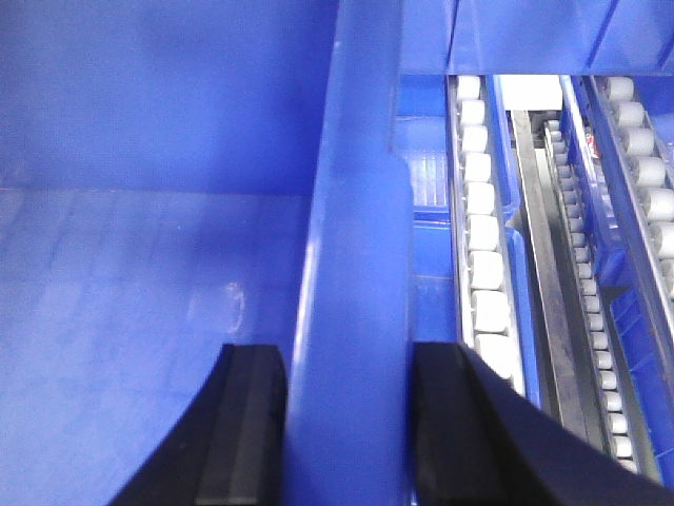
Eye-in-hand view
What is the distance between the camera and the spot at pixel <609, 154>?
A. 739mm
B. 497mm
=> B. 497mm
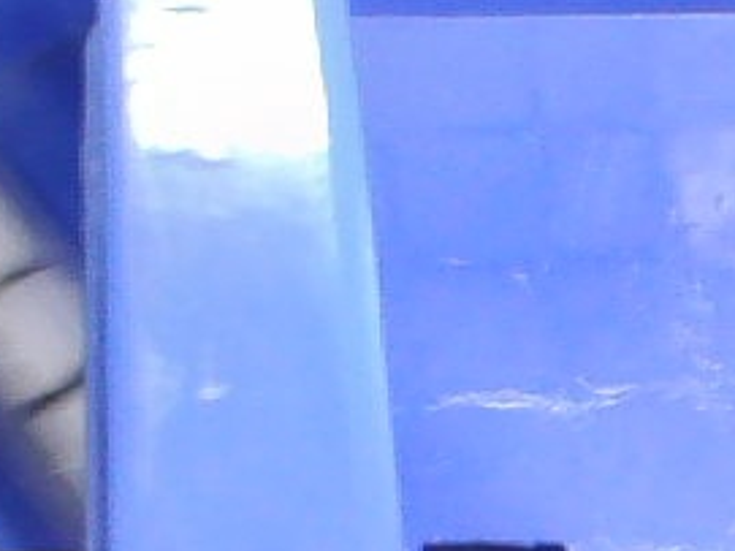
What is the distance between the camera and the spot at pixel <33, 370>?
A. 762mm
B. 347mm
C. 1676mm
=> B. 347mm
